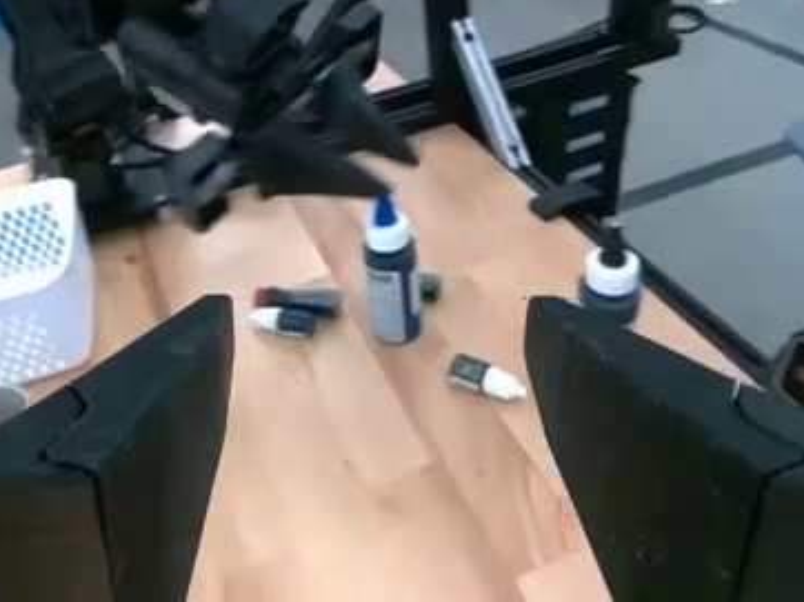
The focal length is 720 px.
1. Fingertips to the blue-capped bottle at 385,267, what's the distance?
A. 189 millimeters B. 355 millimeters
B. 355 millimeters
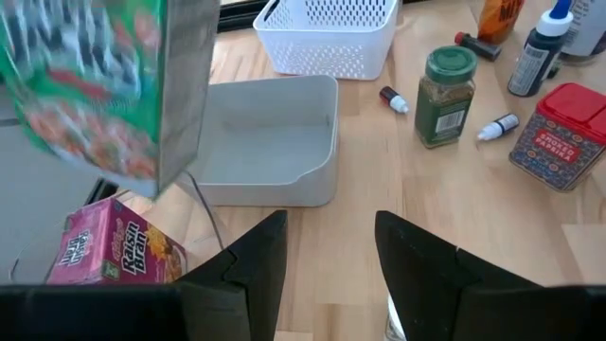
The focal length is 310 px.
2. Fingertips to the pink cereal box at 104,251, what's the distance?
A. 91 millimeters B. 437 millimeters C. 200 millimeters D. 42 millimeters
C. 200 millimeters
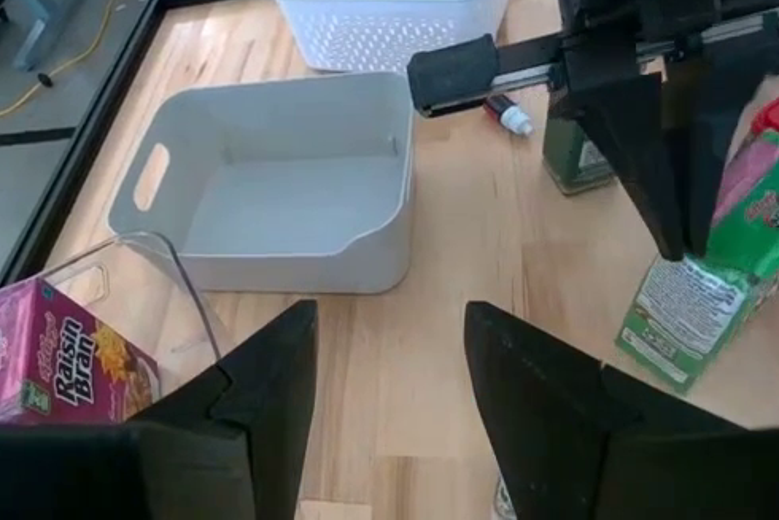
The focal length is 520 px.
3. Fingertips to the pink cereal packet at 43,363, what's the distance?
A. 53 millimeters B. 103 millimeters C. 397 millimeters D. 203 millimeters
D. 203 millimeters
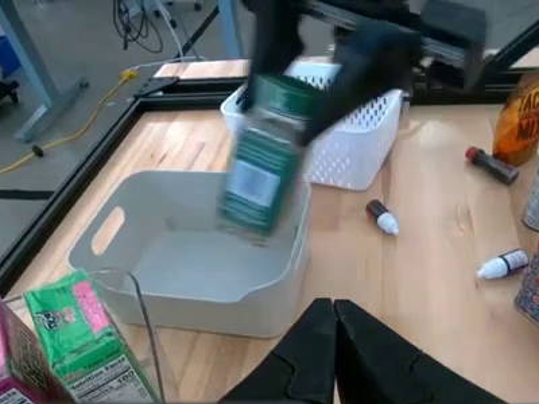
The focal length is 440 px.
4. Fingertips to the green-lidded jar at 262,164, what's the distance?
A. 1165 millimeters B. 621 millimeters C. 331 millimeters D. 177 millimeters
D. 177 millimeters
